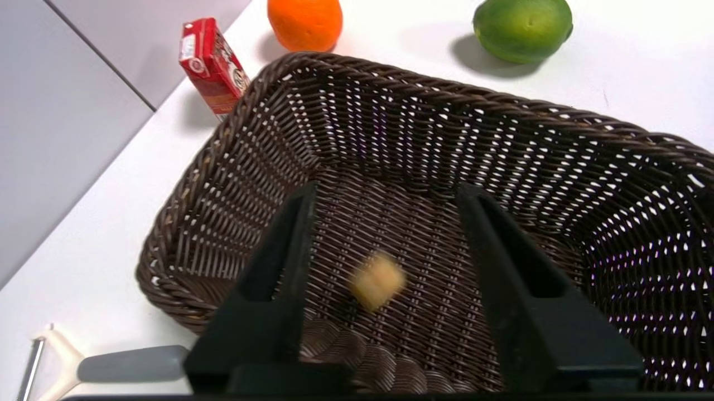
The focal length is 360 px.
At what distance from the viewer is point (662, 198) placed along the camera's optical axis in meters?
0.218

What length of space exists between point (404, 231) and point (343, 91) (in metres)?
0.127

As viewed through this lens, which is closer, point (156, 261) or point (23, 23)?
point (156, 261)

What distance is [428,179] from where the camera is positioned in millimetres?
309

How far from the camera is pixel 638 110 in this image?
350mm

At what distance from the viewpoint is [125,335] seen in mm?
311

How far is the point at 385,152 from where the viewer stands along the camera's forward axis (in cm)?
30.8

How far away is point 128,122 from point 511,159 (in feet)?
1.298

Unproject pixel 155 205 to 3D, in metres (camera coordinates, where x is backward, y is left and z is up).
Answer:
(-0.363, 0.201, -0.008)

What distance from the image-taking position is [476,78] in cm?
38.4

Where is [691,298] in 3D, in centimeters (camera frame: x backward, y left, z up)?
(-19.8, -18.8, -5.6)

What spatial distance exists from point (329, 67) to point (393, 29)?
0.201 m

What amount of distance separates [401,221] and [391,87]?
0.382 feet

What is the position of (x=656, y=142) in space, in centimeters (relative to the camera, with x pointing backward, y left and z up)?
(-20.9, -17.8, 3.2)

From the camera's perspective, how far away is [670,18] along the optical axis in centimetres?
39.6

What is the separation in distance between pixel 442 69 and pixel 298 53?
0.610 ft

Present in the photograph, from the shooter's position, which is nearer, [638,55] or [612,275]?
[612,275]

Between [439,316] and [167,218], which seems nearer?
[167,218]

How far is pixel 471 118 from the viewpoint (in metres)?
0.246

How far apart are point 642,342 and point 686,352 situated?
2.8cm

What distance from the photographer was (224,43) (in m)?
0.346

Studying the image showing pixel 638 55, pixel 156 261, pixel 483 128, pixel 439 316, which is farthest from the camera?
pixel 638 55

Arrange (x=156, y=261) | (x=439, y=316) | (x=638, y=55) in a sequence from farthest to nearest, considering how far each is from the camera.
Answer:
1. (x=638, y=55)
2. (x=439, y=316)
3. (x=156, y=261)
